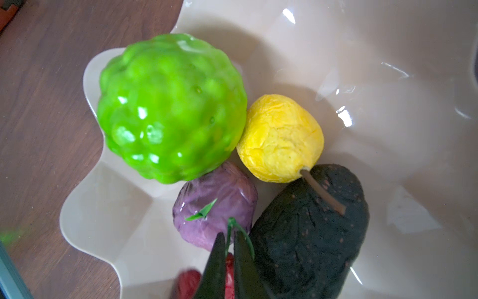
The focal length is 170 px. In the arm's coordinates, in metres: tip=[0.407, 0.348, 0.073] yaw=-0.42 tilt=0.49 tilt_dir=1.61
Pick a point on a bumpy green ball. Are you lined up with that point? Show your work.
Bumpy green ball: at (173, 103)
Going straight down, the gripper lands at: (230, 235)
Offset right in the picture ≈ -0.017 m
Offset up in the picture ≈ 0.068 m
Picture right, in the arm's axes = (cos(yaw), sin(yaw)) = (cos(-0.42), sin(-0.42)) = (0.913, -0.408)
Picture up, in the arm's axes = (-sin(yaw), cos(yaw)) = (0.408, 0.913)
Move = offset right * picture right + offset up * picture up = -0.017 * (0.913, -0.408) + 0.068 * (0.408, 0.913) = (0.012, 0.069) m
Target = tip + move = (0.407, 0.348) + (0.012, 0.069) = (0.419, 0.417) m
Length of the move = sqrt(0.012^2 + 0.069^2) = 0.070 m
Lined up (within 0.02 m)? 0.070 >= 0.02, so no
